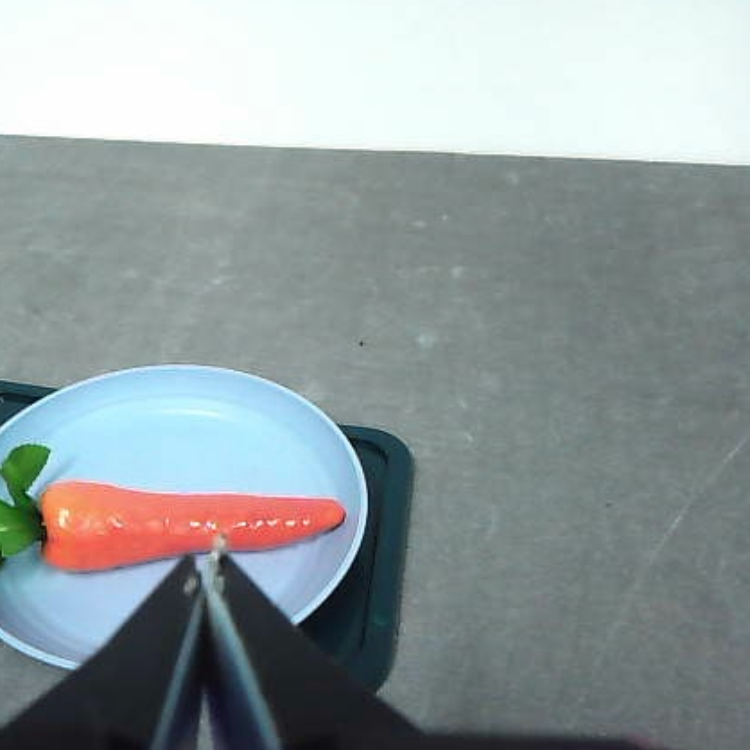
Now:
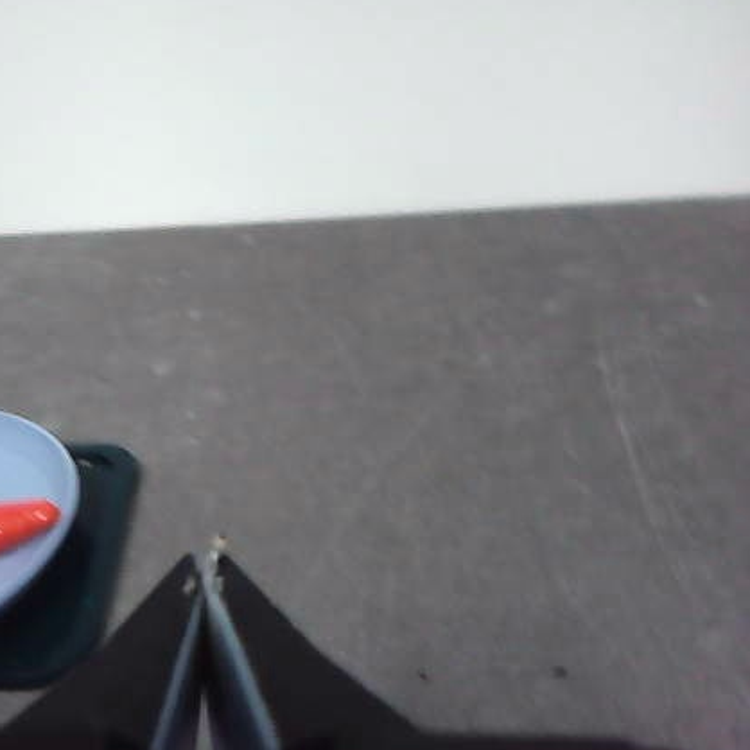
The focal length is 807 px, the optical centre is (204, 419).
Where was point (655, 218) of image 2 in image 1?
out of view
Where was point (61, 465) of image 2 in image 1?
[345, 459]
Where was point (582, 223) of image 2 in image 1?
out of view
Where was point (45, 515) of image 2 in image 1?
[332, 517]
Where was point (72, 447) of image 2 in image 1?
[347, 433]
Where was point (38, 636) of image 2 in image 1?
[329, 647]
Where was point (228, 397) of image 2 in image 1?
[504, 386]
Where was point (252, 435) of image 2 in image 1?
[534, 438]
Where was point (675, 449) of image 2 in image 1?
out of view
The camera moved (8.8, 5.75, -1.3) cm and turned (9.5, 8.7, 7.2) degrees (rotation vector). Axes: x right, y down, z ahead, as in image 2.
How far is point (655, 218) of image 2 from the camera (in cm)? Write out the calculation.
In image 1: out of view, so can't triangulate
Estimated depth ≈ 70.8 cm
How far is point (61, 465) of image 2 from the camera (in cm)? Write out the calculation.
In image 1: (345, 459)
Lens distortion: small
With the camera's turn undone = (345, 459) rotated by (-9.5, -8.7, -7.2) degrees = (235, 583)
Parallax in x = 235 − 61 = 174 px
Pixels from centre = 235 − 204 = 31 px
Depth = (focal length × move right − pixels from centre × move ahead) / parallax = (807 × 8.8 − 31 × (-1.3)) / 174 = (7101.6 − (-40.3)) / 174 = 7141.9 / 174 = 41.0 cm
